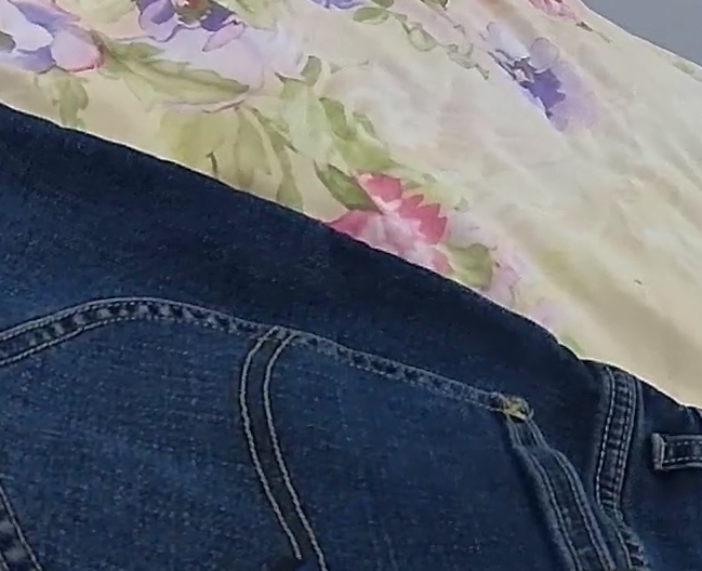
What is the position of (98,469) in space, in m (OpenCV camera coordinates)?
(-0.056, 0.039, 0.170)

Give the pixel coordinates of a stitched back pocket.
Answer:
(170, 455)

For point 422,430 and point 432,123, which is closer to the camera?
point 422,430

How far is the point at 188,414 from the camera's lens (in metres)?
0.196

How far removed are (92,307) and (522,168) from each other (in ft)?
0.814

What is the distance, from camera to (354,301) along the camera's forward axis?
0.824 ft

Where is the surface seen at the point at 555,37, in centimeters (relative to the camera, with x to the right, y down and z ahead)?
(15.0, -19.3, 58.9)

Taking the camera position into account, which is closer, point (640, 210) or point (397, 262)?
point (397, 262)

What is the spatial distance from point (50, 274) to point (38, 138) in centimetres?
5.4

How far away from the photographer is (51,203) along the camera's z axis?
23.4 centimetres

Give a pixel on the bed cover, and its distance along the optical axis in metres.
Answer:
[473,98], 0.432 metres

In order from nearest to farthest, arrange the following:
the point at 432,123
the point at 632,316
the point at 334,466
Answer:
the point at 334,466 < the point at 632,316 < the point at 432,123

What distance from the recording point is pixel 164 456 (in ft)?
0.591

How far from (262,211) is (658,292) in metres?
0.204

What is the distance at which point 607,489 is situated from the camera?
0.783 ft

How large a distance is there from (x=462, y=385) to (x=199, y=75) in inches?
6.92

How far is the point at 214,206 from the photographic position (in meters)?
0.252

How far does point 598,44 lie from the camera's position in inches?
23.78

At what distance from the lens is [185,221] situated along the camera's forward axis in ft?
0.807
